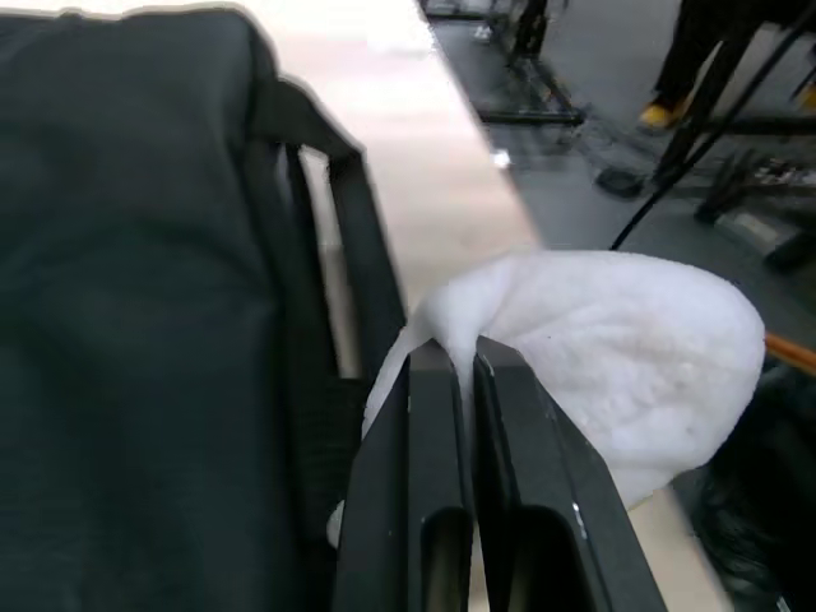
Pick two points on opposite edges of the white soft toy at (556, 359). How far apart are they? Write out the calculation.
True span ≈ 6.5 cm
Opposite edges: (410, 320), (743, 409)
Span in pixels = √((743 - 410)² + (409 - 320)²) = 345 px
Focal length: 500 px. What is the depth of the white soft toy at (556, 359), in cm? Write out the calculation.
Distance from the camera = focal length · true span / span in pixels = 500 · 6.5 / 345 = 9.4 cm
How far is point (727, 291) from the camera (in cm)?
9.9
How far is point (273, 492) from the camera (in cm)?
9.7
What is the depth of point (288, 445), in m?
0.107
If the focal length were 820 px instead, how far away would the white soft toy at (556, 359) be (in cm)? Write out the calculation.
Distance from the camera = focal length · true span / span in pixels = 820 · 6.5 / 345 = 15.4 cm
